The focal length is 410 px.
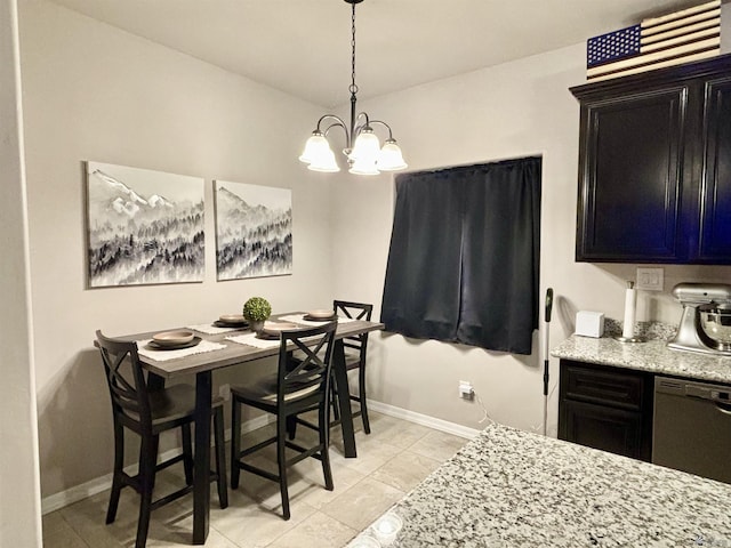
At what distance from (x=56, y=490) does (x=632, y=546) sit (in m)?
2.88

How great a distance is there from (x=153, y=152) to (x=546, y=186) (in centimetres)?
268

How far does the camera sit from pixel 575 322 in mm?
2764

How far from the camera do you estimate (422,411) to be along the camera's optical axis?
3518mm

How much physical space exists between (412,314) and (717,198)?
2.13 m

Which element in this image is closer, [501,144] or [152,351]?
[152,351]

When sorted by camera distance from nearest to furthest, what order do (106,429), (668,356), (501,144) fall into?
(668,356), (106,429), (501,144)

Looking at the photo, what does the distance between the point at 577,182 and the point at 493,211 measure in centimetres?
64

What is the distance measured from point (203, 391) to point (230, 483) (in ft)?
2.93

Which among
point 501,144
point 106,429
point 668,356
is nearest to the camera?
point 668,356

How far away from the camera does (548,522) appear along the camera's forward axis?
2.55 ft

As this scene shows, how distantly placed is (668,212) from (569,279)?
29.0 inches

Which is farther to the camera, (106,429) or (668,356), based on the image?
(106,429)

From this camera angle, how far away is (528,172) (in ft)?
9.76

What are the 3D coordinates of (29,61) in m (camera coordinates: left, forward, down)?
(1.81, 2.20, -1.14)

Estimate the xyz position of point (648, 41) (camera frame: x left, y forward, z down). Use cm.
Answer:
(-150, 217, -123)

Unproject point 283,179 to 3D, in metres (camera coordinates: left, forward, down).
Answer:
(0.72, 3.63, -0.83)

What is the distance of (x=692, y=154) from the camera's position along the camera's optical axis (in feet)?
6.88

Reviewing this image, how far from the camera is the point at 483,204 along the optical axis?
3.18 metres

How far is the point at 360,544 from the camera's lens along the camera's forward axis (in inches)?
27.4

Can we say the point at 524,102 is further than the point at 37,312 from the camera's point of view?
Yes

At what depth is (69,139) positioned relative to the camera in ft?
7.75

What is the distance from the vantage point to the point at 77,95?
2383mm
